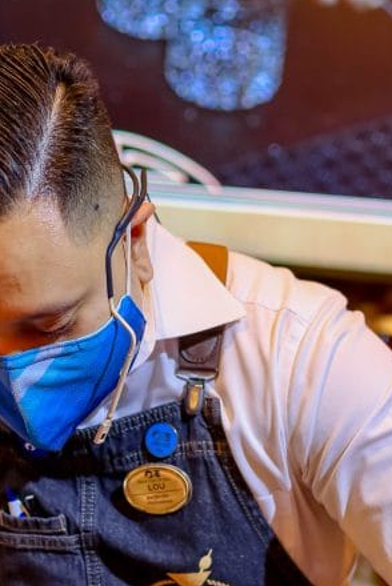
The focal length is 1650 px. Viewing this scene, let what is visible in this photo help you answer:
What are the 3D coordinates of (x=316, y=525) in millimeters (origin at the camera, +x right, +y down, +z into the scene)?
(127, 243, 1720)

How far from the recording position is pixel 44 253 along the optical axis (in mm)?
1454

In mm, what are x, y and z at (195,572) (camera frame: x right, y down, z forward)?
(-1, 290, 1703)

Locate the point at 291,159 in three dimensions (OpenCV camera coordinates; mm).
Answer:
(153, -214, 2682)

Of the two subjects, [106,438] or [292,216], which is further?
[292,216]

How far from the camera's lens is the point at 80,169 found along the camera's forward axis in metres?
1.50

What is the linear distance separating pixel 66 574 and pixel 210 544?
0.50 ft

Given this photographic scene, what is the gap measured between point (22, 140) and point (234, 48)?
1.29m

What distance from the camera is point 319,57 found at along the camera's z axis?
2.66 metres

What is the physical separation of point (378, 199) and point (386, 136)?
0.32ft

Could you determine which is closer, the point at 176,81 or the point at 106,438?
the point at 106,438

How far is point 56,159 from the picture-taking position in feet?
4.85

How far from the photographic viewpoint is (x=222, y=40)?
8.86 feet

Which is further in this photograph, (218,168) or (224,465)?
(218,168)

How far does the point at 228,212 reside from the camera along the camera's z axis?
2.70 m

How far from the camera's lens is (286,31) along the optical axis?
8.77 feet

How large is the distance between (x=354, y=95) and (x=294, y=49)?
0.12 meters

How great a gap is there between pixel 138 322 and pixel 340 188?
1.12 metres

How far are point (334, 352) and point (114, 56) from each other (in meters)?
1.20

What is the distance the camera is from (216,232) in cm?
270

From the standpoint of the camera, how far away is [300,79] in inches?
105
